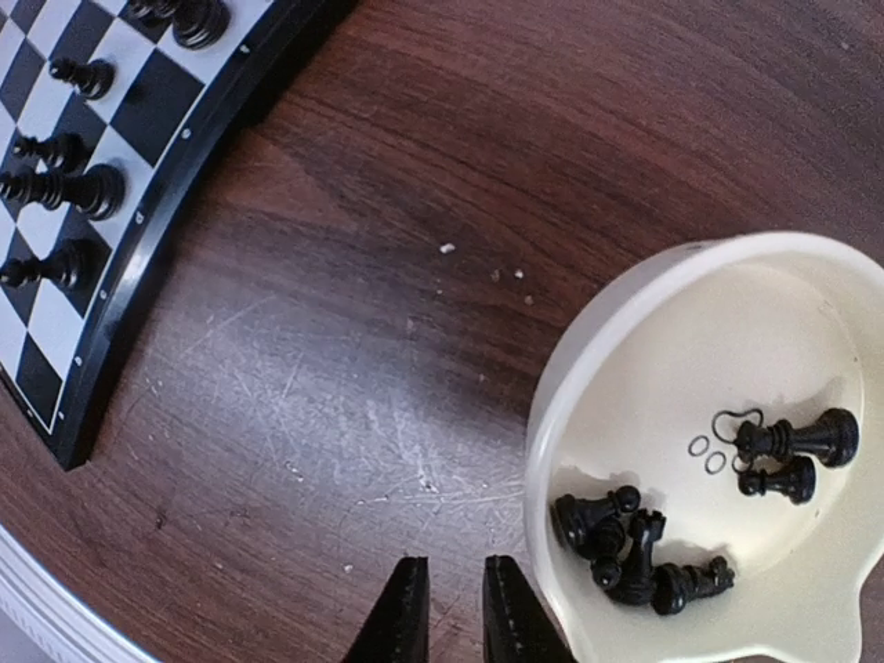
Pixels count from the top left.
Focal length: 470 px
Prompt: Is the gripper currently to the right of the board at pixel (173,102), so that it must move left? Format: JSON
Response: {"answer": true}

Prompt: In the wrist camera image, does the gripper need to move up or down to point straight at the white cat-ear bowl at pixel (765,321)? Format: JSON
Response: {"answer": "up"}

Prompt: Tell me the sideways distance I'd have to cover to line up with the black pawn at pixel (796,479). In centimeters, please. Format: JSON Use signs: + is right.
Response: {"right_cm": 10.4}

Prompt: You're trying to reach the white cat-ear bowl. Move left or right? Format: JSON
Response: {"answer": "right"}

Prompt: Along the gripper's pointing direction, how far is the fingertip plane from the black pawn at pixel (796,479), in centimeters? Format: JSON
Response: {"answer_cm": 2.0}

